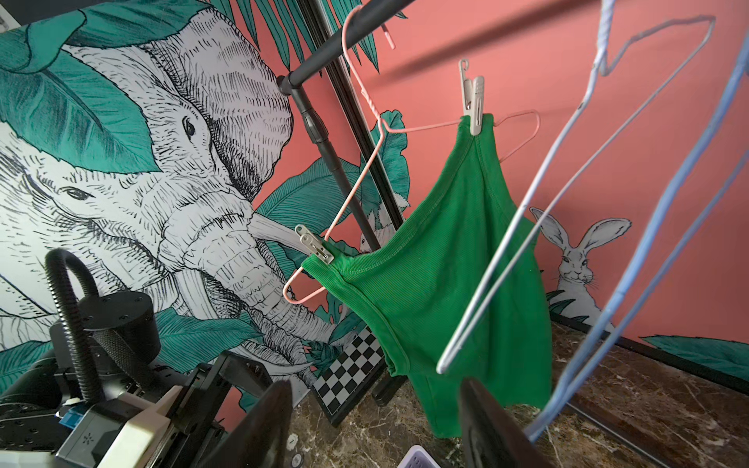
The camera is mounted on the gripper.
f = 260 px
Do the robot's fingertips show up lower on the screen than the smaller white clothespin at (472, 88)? Yes
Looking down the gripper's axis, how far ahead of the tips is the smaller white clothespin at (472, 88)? Roughly 283 mm
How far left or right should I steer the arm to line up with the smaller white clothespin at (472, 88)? Right: 114 mm
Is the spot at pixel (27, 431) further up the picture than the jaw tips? No
